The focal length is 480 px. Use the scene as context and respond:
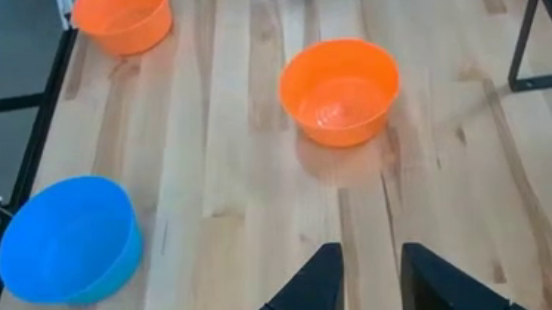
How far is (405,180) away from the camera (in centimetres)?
44.1

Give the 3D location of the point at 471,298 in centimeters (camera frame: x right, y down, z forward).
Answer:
(3.1, 2.3, 7.2)

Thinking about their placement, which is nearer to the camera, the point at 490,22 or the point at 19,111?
the point at 490,22

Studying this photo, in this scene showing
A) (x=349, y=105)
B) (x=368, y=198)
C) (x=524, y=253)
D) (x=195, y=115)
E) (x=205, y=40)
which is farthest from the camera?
(x=205, y=40)

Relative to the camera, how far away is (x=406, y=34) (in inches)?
21.68

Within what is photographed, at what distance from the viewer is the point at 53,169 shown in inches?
21.26

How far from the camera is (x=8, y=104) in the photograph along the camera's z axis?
189.2cm

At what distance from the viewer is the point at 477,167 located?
17.01 inches

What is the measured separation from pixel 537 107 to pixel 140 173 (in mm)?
408

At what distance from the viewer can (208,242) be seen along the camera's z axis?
44.9 cm

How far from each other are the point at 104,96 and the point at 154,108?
70 millimetres

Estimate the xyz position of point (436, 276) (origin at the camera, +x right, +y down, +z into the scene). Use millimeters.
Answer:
(28, 22, 81)

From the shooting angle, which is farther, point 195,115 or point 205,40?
point 205,40

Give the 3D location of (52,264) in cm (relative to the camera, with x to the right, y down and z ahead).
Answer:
(-20.5, 10.3, 46.6)

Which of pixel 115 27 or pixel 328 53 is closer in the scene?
pixel 328 53

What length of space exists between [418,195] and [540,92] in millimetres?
176

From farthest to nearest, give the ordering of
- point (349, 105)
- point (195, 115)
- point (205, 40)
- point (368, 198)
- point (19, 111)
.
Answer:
point (19, 111), point (205, 40), point (195, 115), point (349, 105), point (368, 198)

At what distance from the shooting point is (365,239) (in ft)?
1.364

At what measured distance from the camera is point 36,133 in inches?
22.73

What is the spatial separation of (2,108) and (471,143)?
6.109 feet

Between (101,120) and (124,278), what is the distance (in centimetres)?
20.9

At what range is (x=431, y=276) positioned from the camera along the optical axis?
0.268 feet

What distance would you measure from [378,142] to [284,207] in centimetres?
11.4
